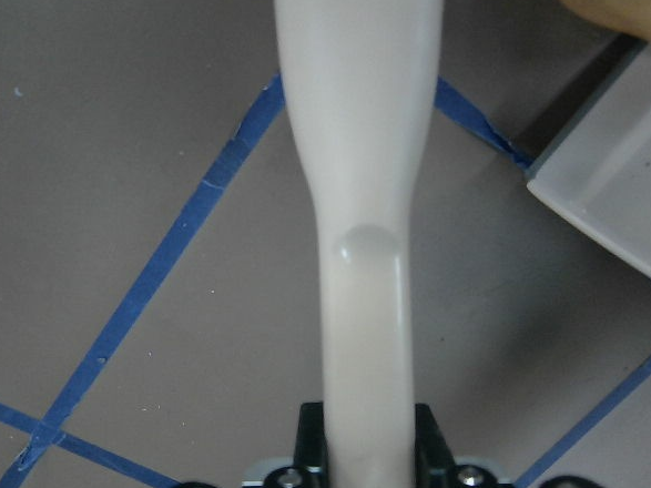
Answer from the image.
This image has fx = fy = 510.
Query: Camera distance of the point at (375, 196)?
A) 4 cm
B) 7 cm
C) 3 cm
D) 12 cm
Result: D
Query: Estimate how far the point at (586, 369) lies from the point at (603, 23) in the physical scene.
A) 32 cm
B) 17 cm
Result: B
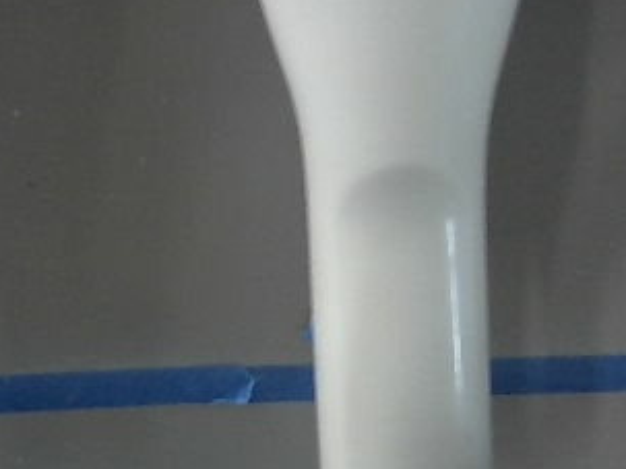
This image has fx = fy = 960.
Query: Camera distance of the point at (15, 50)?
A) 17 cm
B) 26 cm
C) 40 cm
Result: A
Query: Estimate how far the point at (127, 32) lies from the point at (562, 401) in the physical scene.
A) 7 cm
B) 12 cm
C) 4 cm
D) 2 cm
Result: B
